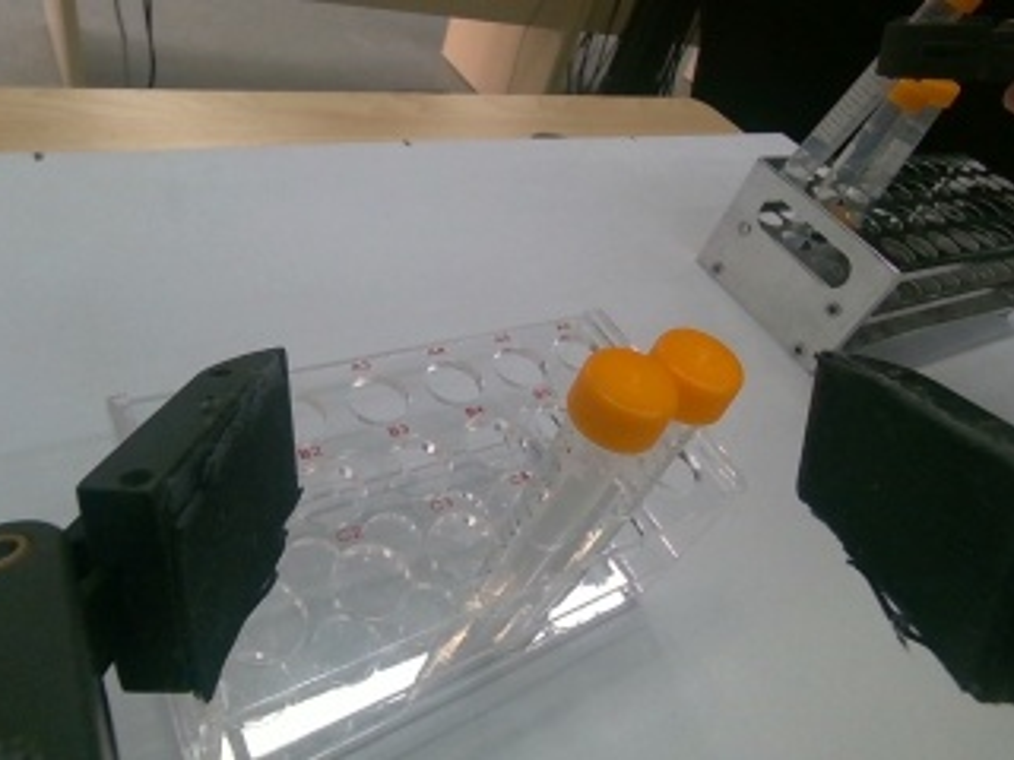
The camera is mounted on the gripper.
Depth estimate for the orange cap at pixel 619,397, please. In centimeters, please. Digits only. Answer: 13.4
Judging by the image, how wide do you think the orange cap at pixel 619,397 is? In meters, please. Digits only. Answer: 0.019
